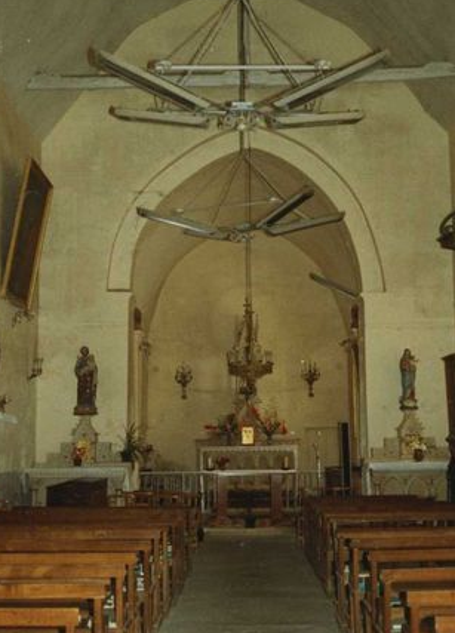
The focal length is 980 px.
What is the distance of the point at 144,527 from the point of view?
26.3 feet

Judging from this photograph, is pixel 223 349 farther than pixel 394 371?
Yes

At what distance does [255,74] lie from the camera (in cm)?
1563

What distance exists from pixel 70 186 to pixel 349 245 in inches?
203

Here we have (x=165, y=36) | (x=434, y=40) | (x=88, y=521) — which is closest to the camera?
(x=88, y=521)

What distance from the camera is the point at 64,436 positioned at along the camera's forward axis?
1635 centimetres

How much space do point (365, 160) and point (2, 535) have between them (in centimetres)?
1148

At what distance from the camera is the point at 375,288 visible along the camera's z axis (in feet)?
54.9

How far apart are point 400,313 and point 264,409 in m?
7.22

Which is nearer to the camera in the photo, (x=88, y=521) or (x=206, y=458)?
(x=88, y=521)

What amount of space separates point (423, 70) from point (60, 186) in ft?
21.2

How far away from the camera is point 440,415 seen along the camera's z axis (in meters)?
16.3

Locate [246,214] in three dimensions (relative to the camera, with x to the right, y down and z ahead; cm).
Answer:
(42, -223, 2128)

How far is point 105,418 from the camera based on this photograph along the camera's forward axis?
16.5 meters

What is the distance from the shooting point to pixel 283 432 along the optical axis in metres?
22.4

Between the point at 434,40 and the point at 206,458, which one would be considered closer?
the point at 434,40

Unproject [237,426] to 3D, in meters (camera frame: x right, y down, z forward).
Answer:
(0.23, 2.39, 21.36)

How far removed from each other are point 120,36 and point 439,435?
8.58 metres

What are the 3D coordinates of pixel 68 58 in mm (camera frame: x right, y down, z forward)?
(-2481, -4035, 15303)

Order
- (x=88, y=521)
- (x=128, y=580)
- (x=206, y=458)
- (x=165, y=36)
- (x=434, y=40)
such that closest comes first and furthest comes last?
(x=128, y=580)
(x=88, y=521)
(x=434, y=40)
(x=165, y=36)
(x=206, y=458)

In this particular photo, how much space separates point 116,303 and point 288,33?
18.4 feet

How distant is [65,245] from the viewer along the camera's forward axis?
16.9 meters

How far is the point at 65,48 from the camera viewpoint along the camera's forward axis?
14888 mm
